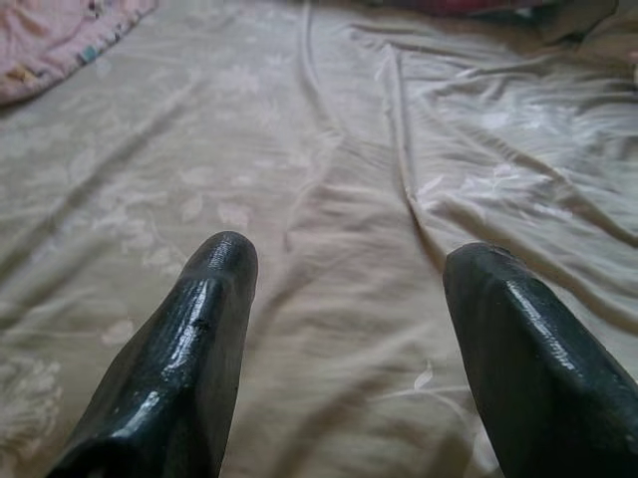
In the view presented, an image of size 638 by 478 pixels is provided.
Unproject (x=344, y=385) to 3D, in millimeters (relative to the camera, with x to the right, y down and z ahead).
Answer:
(17, 104, 279)

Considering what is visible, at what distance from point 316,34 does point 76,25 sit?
1.376ft

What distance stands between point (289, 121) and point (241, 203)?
0.595 ft

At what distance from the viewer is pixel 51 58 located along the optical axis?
582 millimetres

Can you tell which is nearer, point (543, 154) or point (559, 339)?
point (559, 339)

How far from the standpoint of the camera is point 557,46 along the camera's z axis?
2.654 ft

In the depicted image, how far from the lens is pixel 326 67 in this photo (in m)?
0.678

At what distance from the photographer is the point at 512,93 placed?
66.6cm

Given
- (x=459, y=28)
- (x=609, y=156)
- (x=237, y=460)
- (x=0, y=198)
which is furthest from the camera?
(x=459, y=28)

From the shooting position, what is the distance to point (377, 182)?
1.475ft

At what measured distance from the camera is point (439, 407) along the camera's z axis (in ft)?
0.874

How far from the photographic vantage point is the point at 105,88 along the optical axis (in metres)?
0.577

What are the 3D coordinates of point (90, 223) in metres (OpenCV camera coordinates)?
(-0.217, -0.012, 0.380)

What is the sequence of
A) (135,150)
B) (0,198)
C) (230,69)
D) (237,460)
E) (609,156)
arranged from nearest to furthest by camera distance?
(237,460), (0,198), (135,150), (609,156), (230,69)

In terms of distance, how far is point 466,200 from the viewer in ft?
1.400

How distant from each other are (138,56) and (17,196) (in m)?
0.368

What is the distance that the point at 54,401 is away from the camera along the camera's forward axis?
26.7 cm

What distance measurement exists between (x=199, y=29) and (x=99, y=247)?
574 millimetres

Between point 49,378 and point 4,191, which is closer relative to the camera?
point 49,378

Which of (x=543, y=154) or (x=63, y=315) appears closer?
(x=63, y=315)

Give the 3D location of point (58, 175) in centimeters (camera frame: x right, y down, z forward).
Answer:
(-27.9, -6.5, 42.8)

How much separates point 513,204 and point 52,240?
457 millimetres

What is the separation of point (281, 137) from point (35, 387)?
14.27 inches
